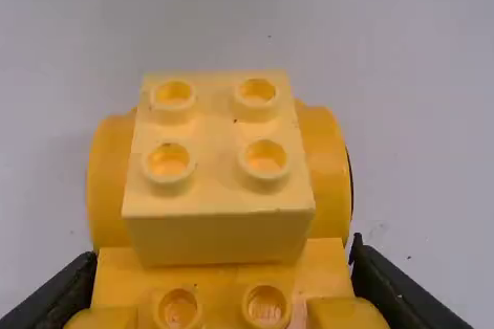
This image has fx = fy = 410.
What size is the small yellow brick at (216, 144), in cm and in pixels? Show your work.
True size ~ 3.8 cm
Edges: (215, 73), (219, 262)
Size in pixels = sqrt((219 - 215)**2 + (262 - 73)**2) = 189 px
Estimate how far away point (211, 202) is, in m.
0.067
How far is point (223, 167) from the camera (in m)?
0.071
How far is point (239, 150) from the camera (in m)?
0.070
